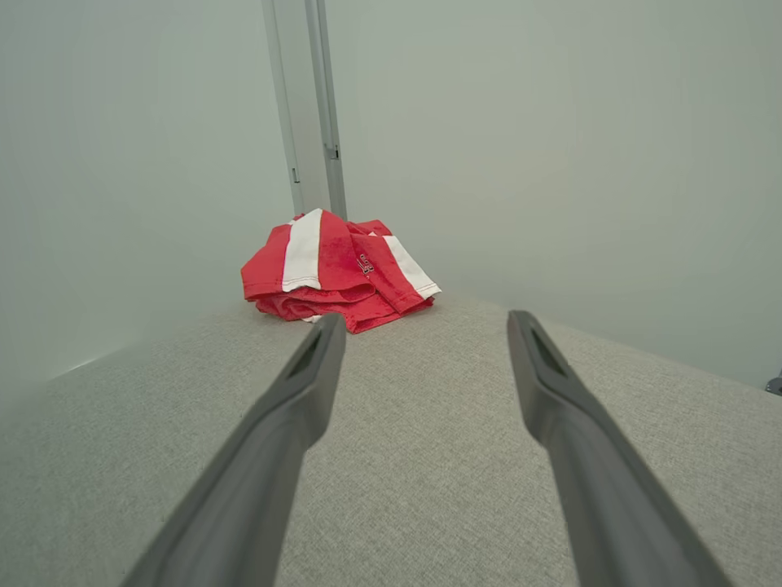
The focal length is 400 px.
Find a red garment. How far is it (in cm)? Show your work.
Pixel: (333, 266)
Edges: (255, 255), (439, 291)
Size in the image = sqrt((439 - 255)^2 + (291 - 255)^2) = 187 px
Real size ≈ 22.6 cm
Depth = focal length * real size / size in the image = 400 * 22.6 / 187 = 48.3 cm
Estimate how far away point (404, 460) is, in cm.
27.3
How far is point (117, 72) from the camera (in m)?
0.69
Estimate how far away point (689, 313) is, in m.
0.60
